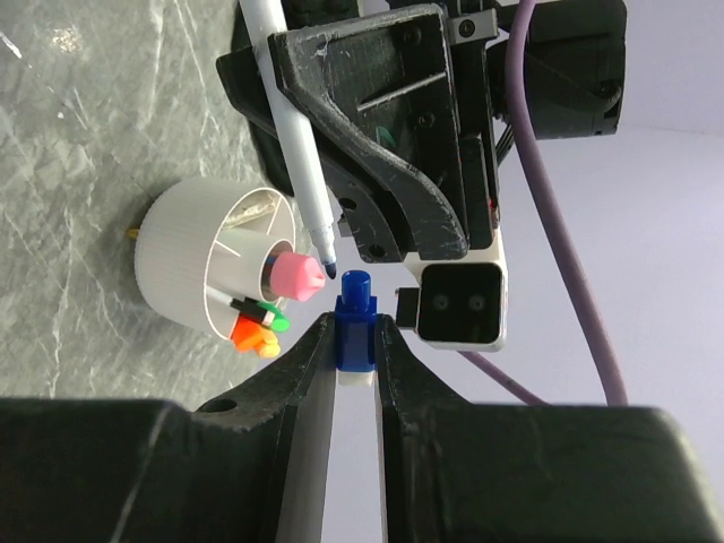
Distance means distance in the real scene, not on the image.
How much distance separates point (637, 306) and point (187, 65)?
26.28 inches

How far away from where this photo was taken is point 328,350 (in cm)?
11.4

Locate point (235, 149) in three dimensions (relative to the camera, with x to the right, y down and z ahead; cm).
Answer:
(-15.4, -13.6, 50.8)

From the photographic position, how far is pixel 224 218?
1.191 ft

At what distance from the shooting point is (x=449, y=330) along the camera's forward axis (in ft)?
0.728

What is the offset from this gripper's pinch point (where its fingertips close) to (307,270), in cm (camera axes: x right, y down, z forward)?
(-5.1, -1.6, 24.8)

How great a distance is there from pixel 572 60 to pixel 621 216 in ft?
2.015

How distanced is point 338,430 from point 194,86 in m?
0.468

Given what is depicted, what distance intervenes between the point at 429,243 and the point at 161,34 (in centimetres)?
33.4

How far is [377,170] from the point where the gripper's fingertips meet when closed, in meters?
0.052

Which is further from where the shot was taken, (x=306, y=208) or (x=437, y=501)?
(x=306, y=208)

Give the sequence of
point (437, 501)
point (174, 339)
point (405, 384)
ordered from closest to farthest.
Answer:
1. point (437, 501)
2. point (405, 384)
3. point (174, 339)

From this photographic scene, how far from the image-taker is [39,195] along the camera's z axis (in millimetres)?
311

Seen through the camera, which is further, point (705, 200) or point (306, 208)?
point (705, 200)

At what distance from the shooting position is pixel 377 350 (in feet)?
0.358

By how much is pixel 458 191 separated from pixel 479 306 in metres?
0.065

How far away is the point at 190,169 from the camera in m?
0.447

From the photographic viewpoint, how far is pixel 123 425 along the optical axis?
3.3 cm

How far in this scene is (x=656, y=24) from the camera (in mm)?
654

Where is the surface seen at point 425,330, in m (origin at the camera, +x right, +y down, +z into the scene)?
(0.028, 0.032, 0.226)

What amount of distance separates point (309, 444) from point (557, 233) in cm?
13.9

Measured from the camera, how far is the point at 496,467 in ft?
0.101

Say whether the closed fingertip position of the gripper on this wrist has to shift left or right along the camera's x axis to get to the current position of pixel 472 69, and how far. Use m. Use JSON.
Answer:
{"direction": "right", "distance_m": 0.046}

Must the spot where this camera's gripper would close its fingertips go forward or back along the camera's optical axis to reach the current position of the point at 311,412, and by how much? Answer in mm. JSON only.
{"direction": "back", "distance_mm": 64}

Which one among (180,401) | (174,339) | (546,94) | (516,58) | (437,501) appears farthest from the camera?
(180,401)

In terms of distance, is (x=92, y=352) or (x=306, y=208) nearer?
(x=306, y=208)

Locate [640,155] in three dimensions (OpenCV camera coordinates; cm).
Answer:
(48.7, -20.4, 79.4)
